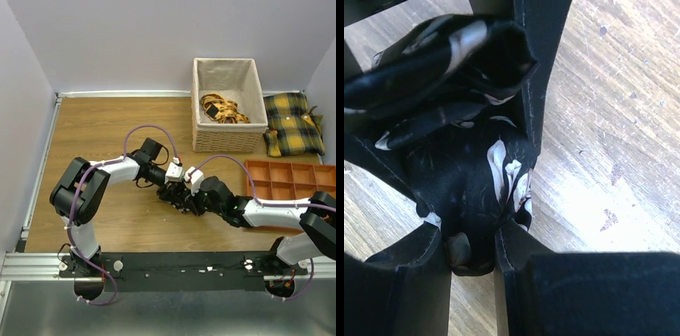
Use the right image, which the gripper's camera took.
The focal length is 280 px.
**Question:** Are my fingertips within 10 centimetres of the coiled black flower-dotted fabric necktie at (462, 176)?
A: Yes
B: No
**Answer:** A

